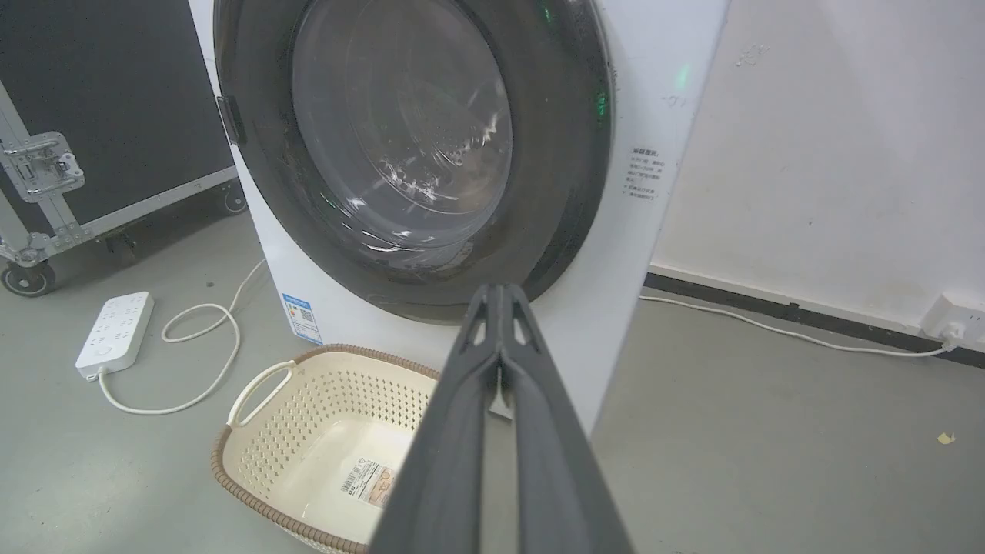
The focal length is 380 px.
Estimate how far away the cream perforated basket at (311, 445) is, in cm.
49.6
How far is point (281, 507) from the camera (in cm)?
52.6
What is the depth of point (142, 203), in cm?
97.5
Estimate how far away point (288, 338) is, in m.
0.815
